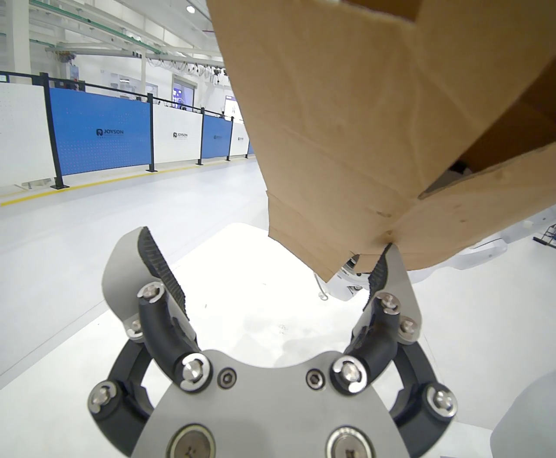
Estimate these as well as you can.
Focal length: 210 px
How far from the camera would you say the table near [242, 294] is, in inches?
19.3 inches.
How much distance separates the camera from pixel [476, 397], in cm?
108.0 centimetres.
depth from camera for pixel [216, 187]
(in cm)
345.3 centimetres.
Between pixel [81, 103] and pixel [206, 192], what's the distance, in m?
1.749 metres.
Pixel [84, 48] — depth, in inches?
150.1 inches.
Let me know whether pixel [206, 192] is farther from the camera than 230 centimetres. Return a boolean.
True
